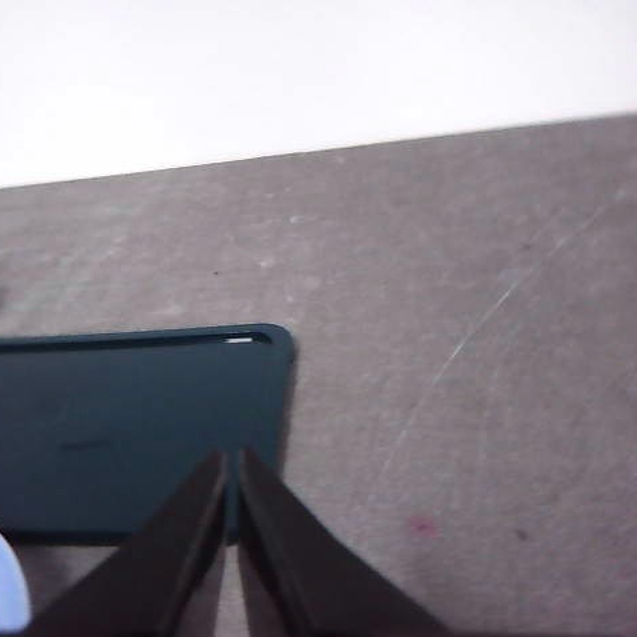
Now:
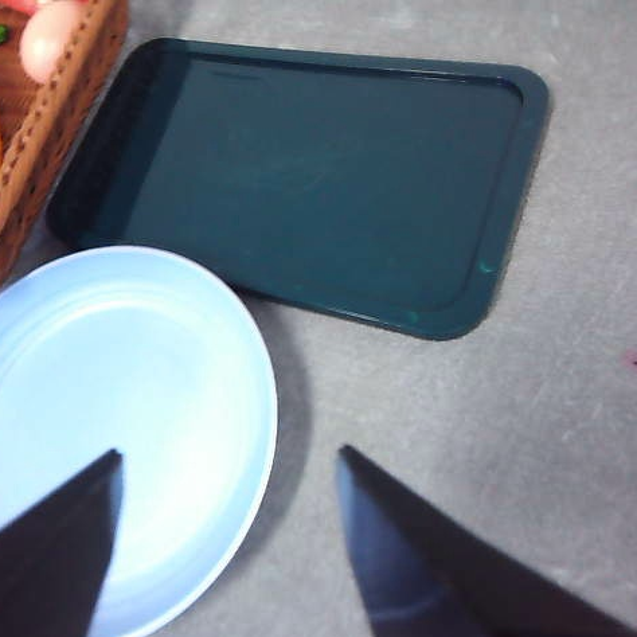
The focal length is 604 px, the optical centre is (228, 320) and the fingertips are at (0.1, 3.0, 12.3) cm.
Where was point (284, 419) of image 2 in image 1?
out of view
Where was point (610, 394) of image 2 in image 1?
[407, 562]
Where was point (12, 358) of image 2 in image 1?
out of view
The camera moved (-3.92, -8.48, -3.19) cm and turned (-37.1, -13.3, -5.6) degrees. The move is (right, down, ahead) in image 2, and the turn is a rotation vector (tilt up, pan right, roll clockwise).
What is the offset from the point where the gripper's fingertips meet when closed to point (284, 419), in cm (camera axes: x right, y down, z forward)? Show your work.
Match in image 1: out of view, so can't triangulate
Depth by eye ≈ 29.6 cm
Right of the camera = (x - centre x) · depth / focal length = (284 - 228) · 29.6 / 604 = 2.7 cm
Down from the camera = (y - centre y) · depth / focal length = (419 - 320) · 29.6 / 604 = 4.9 cm
From the fingertips = (right, down, depth) - fingertips = (2.7, 4.9, 29.6) - (0.1, 3.0, 12.3) = (2.6, 1.9, 17.3) cm
Between the fingers? no
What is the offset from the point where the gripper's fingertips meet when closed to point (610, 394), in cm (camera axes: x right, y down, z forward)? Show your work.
Match in image 1: (407, 562)
Lens distortion: small
Corrected for the turn = (407, 562) rotated by (37.1, 13.3, 5.6) degrees = (557, 182)
Shift in y = 182 - 394 = -212 px
Pixels from centre = 182 - 320 = -138 px
Depth = (focal length · move down - pixels from centre · move ahead) / shift = (604 · (-8.48) - (-138) · (-3.19)) / (-212) = (-5121.92 - 440.22) / (-212) = -5562.14 / (-212) = 26.2 cm
Right of the camera ≈ 16.4 cm
Down from the camera ≈ 3.2 cm
From the fingertips = (right, down, depth) - fingertips = (16.4, 3.2, 26.2) - (0.1, 3.0, 12.3) = (16.3, 0.2, 13.9) cm
Between the fingers? no
